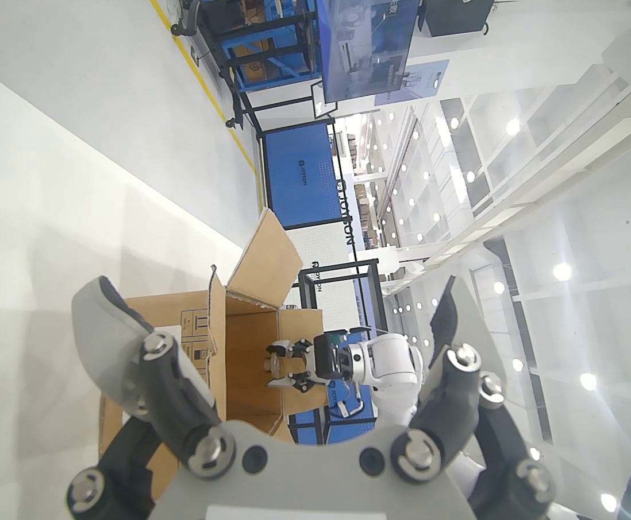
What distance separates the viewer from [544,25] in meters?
3.023

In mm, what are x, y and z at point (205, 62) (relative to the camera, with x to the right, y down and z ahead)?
(-973, -1752, 2390)

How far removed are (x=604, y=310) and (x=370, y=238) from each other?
4052mm

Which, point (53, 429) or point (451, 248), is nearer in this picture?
point (53, 429)

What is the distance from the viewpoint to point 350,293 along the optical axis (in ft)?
11.051

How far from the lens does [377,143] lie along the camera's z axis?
19.361 ft

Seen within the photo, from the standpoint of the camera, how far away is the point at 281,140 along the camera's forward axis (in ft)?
12.600

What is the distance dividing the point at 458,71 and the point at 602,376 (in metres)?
4.767

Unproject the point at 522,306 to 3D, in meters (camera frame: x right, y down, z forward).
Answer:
(3.744, 0.843, 4.838)

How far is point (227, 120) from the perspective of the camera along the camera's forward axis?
2.770 metres

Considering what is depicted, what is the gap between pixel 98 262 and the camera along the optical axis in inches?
13.62

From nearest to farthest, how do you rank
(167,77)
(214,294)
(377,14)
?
(214,294) < (167,77) < (377,14)

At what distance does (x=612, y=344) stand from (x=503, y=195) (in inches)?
107.95

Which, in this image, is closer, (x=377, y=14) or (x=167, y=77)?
(x=167, y=77)

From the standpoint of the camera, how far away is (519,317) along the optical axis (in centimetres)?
496.7

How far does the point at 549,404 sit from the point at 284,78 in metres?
6.275

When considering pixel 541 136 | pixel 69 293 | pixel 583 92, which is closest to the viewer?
pixel 69 293

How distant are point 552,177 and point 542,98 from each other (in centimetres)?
119.0

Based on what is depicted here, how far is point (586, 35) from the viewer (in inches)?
117.33

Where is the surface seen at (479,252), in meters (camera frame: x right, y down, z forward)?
(3.409, -0.150, 5.661)

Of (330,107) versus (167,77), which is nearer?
(167,77)

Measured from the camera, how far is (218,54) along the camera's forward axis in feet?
7.699
